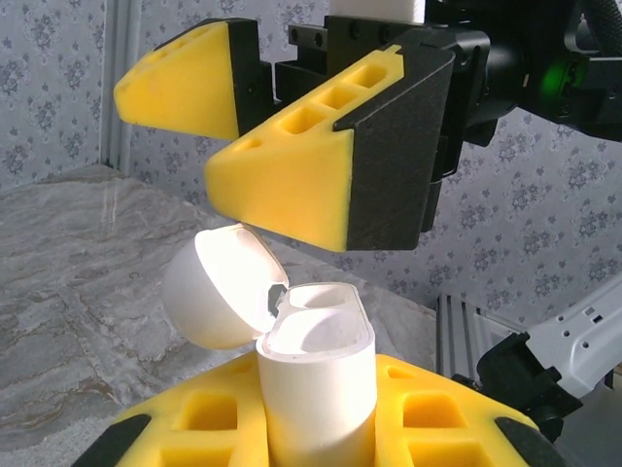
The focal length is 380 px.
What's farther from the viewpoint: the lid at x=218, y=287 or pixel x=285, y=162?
pixel x=285, y=162
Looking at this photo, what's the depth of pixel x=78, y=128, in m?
0.706 meters
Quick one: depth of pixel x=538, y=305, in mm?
696 millimeters
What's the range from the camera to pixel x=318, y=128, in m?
0.093 meters
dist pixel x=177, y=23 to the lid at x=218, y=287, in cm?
75.8 centimeters
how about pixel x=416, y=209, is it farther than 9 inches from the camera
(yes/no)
no
